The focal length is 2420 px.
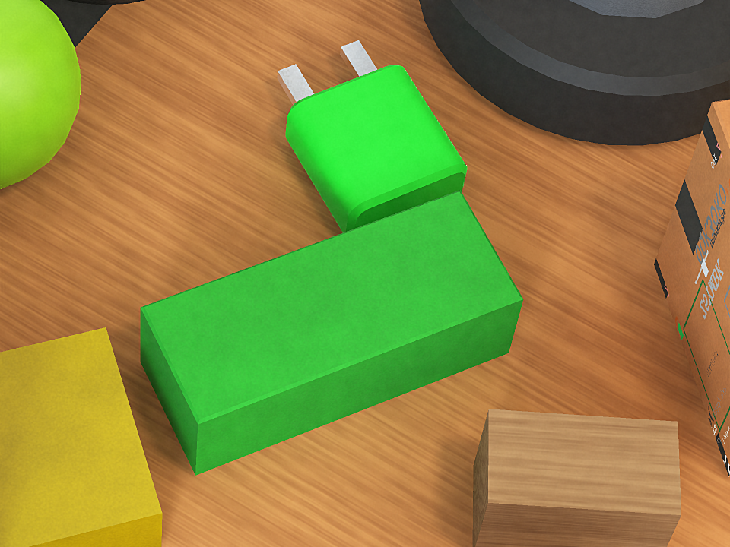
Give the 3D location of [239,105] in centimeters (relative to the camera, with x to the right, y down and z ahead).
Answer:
(-3.9, -5.2, 75.1)

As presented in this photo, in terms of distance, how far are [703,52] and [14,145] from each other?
20.9 cm

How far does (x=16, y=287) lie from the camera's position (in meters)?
0.711

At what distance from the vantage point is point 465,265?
0.689 meters

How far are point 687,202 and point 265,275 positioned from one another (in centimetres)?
12.3

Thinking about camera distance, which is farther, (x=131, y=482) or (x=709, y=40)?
(x=709, y=40)

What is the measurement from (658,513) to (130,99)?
0.216 meters

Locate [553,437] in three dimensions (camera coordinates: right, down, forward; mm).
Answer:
(51, 45, 661)

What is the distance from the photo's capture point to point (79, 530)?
646 millimetres

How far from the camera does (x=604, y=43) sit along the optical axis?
2.398 ft

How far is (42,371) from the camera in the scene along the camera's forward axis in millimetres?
670

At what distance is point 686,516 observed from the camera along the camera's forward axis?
69.1cm

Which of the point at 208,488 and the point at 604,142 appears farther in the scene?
the point at 604,142

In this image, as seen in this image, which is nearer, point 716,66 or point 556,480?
point 556,480

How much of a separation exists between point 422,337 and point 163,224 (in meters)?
0.097

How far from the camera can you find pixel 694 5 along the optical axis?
741 mm

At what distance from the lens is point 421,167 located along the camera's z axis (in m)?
0.719

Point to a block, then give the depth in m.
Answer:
(328, 330), 0.674 m
